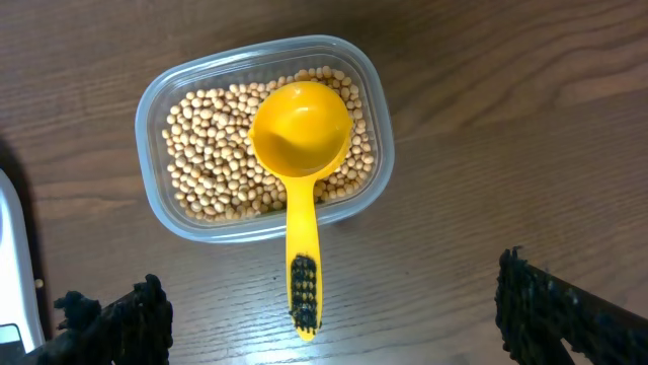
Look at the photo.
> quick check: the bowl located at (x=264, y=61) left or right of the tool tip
Left, that's it.
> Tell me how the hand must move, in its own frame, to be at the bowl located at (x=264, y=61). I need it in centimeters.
The TCP reaches the bowl located at (x=264, y=61) after a tool-frame translation of 3.8 centimeters left, 5.3 centimeters up and 15.6 centimeters forward.
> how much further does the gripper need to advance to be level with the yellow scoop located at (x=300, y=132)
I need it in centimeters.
Approximately 14.4 centimeters.
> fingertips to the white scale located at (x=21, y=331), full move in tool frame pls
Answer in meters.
Shift 0.244 meters left, 0.150 meters down and 0.117 meters forward.
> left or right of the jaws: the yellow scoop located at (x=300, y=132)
Left, as far as I can tell.
